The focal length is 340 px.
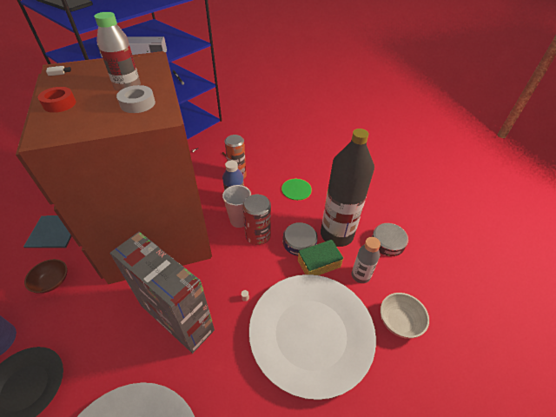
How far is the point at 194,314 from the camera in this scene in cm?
60.7

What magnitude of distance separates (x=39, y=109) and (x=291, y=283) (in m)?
0.579

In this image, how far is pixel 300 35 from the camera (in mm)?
1762

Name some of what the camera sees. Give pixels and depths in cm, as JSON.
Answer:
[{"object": "plate", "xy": [312, 336], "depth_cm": 70.5}, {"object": "can", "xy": [299, 237], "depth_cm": 83.8}, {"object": "tile", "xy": [49, 234], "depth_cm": 86.6}]

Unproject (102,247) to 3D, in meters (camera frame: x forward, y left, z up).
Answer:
(0.691, 0.354, -0.078)

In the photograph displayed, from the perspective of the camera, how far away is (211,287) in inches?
30.77

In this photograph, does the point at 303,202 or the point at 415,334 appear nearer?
the point at 415,334

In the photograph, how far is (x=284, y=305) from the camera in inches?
29.43

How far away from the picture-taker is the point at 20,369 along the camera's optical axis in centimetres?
65.2

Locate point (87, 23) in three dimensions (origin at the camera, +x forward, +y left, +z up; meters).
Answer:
(0.780, 0.432, 0.421)

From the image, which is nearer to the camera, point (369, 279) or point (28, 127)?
point (28, 127)

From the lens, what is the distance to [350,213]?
771 mm

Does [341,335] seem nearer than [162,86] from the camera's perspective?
No

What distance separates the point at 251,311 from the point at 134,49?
2.516 ft

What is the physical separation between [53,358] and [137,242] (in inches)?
11.50

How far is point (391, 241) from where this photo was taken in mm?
836

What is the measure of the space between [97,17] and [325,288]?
2.160 feet

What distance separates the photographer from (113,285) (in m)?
0.780
